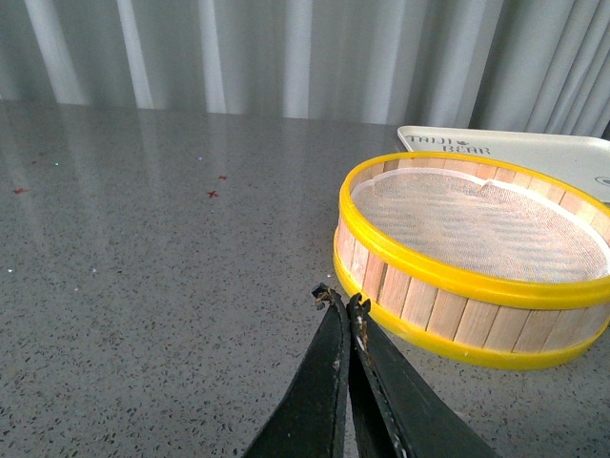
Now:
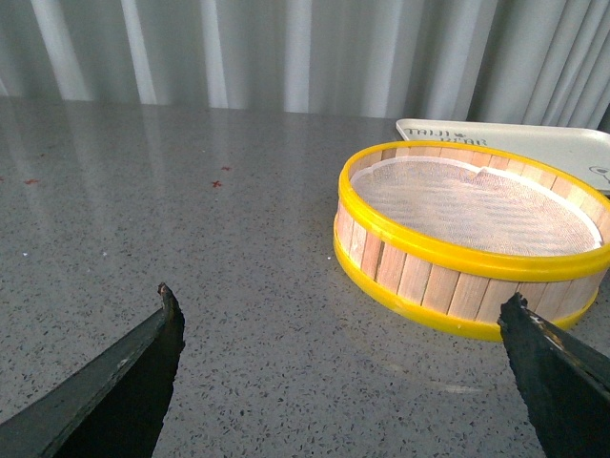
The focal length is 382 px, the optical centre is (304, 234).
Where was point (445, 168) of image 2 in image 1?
[449, 180]
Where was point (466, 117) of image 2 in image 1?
[469, 124]
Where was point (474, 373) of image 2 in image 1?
[482, 406]
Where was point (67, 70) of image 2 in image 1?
[62, 73]
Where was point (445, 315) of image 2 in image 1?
[451, 341]
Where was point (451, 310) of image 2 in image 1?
[457, 337]
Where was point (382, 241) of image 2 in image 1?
[385, 263]
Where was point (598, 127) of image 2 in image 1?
[602, 135]
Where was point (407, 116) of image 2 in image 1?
[409, 123]
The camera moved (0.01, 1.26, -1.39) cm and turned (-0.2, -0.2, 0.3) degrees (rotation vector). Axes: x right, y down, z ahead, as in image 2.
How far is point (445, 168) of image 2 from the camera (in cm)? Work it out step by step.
In image 1: (449, 180)
Lens distortion: small
With the camera's turn undone = (449, 180) rotated by (0.2, 0.2, -0.3) degrees = (450, 178)
Shift in y = 178 - 168 = 10 px
Pixels from centre = 178 - 234 = -56 px
Depth = (focal length * move down - pixels from centre * move ahead) / shift = (382 * 1.26 - (-56) * (-1.39)) / 10 = (481.32 - 77.84) / 10 = 403.48 / 10 = 40.3 cm
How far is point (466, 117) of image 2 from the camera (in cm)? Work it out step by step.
In image 1: (469, 124)
Lens distortion: small
With the camera's turn undone = (469, 124) rotated by (0.2, 0.2, -0.3) degrees = (470, 122)
Shift in y = 122 - 117 = 5 px, too small to triangulate
Depth ≈ 77.1 cm
